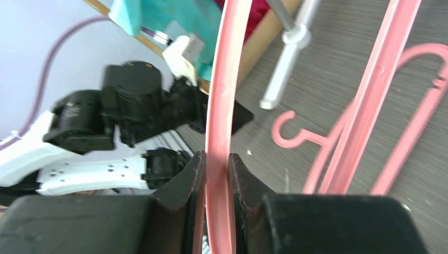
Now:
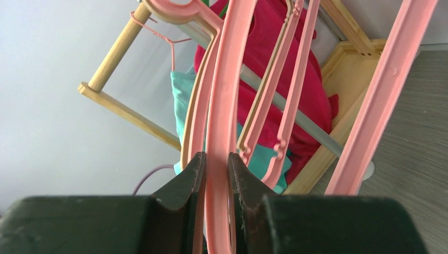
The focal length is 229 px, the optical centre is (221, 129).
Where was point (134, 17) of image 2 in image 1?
out of view
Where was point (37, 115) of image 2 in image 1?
out of view
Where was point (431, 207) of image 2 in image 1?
[356, 57]
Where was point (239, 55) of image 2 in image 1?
moved
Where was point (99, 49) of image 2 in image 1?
out of view
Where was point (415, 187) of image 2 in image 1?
[345, 44]
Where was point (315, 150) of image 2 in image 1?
[257, 26]
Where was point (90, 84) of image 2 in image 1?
out of view
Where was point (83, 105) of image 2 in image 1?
out of view
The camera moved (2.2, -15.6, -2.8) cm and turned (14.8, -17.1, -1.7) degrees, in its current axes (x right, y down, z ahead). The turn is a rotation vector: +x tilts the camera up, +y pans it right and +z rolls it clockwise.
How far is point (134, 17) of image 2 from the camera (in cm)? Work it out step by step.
In image 1: out of view, so can't triangulate
Depth by eye ≈ 46.6 cm
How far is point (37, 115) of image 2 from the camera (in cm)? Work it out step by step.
In image 1: out of view, so can't triangulate
Depth by eye ≈ 57.9 cm
